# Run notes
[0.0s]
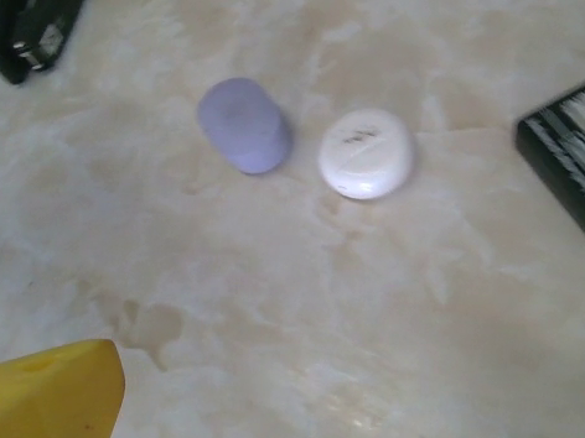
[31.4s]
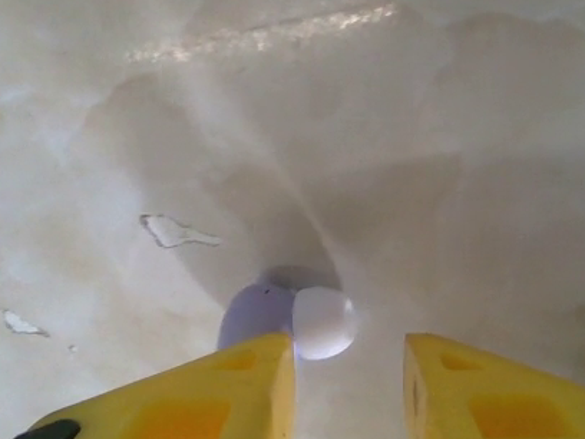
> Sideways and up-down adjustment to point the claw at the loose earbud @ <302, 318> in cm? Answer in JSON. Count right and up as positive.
{"right_cm": -0.8, "up_cm": 0.3}
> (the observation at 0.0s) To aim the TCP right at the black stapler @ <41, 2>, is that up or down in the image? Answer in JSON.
{"value": "up"}
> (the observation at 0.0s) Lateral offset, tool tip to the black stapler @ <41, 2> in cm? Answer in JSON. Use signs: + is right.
{"right_cm": -24.1}
